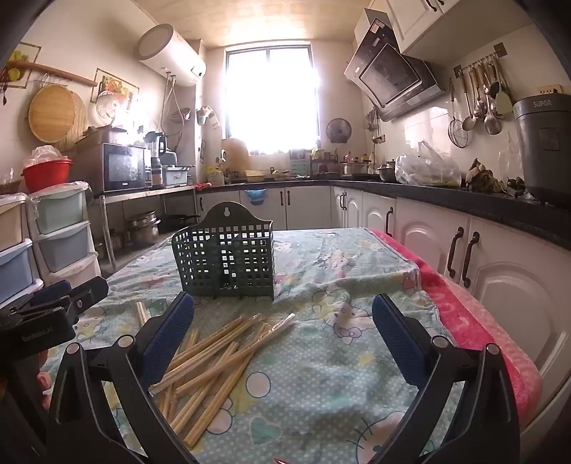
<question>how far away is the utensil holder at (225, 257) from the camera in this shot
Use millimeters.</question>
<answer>370 mm</answer>
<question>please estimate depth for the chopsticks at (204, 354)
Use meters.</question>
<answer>0.220 m</answer>
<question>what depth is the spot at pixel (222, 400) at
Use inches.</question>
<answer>6.4 in</answer>
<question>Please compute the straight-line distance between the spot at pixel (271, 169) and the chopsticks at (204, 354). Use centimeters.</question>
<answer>233.2 cm</answer>
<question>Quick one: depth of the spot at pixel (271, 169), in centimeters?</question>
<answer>238.0 cm</answer>
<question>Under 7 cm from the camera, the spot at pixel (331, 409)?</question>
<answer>no</answer>
